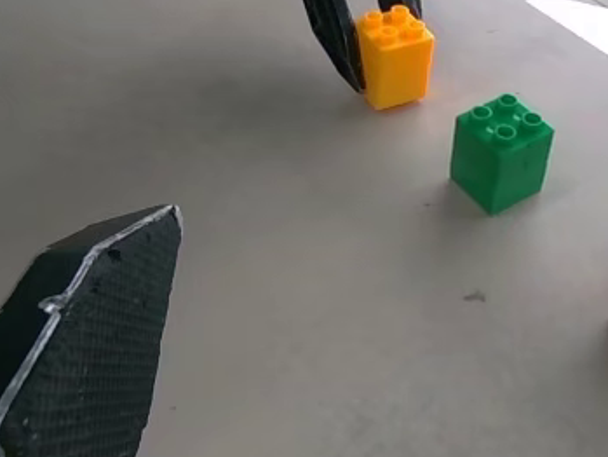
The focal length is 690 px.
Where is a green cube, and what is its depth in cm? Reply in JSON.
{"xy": [500, 143], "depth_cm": 27.7}
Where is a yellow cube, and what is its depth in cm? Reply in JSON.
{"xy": [396, 42], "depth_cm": 32.8}
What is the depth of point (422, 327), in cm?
25.3
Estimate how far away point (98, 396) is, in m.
0.07
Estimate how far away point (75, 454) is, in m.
0.07
